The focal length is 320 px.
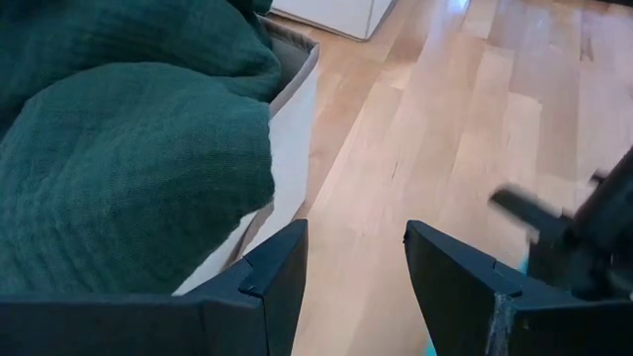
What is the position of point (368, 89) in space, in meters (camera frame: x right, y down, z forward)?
(0.075, -0.140, 0.487)

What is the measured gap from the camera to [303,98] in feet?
0.725

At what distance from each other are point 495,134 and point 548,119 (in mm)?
93

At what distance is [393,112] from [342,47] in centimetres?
16.5

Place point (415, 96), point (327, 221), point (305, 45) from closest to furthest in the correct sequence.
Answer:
point (305, 45) < point (327, 221) < point (415, 96)

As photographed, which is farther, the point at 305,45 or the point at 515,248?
the point at 515,248

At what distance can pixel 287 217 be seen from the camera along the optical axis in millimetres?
335

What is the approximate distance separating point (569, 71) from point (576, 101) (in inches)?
2.77

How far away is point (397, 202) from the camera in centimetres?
37.9

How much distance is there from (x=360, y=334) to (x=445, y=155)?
9.68 inches

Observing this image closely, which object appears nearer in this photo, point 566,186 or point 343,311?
point 343,311

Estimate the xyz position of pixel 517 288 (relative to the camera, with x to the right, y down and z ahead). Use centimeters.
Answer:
(3.8, 2.1, 6.1)

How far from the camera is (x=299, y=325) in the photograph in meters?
0.309

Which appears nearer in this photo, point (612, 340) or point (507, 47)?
point (612, 340)

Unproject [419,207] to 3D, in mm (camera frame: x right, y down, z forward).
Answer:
(117, 30, 374)

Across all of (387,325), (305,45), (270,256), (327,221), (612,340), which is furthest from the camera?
(327,221)

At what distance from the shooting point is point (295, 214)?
1.220 feet

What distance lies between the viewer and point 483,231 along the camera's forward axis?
35.8 centimetres

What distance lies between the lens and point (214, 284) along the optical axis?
2.53 inches

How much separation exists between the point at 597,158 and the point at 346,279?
0.370 m

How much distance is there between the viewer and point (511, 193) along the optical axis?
25.7 cm

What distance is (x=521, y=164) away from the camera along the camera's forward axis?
40.8cm

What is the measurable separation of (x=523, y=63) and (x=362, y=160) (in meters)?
0.344
